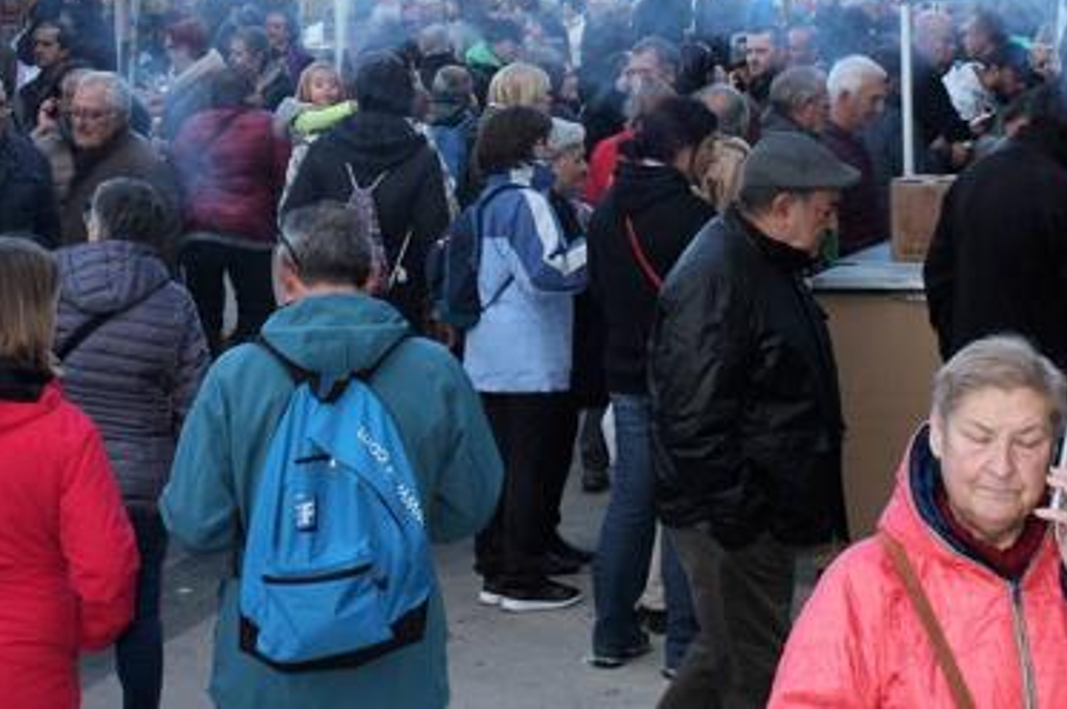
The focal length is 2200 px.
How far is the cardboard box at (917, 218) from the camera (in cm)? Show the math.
Edges: (931, 174), (899, 261)
True size ≈ 32.9 cm
Size in pixels = √((931 − 899)² + (261 − 174)²) = 93 px
Distance from the camera = focal length × true size / size in pixels = 2200 × 32.9 / 93 = 778.3 cm
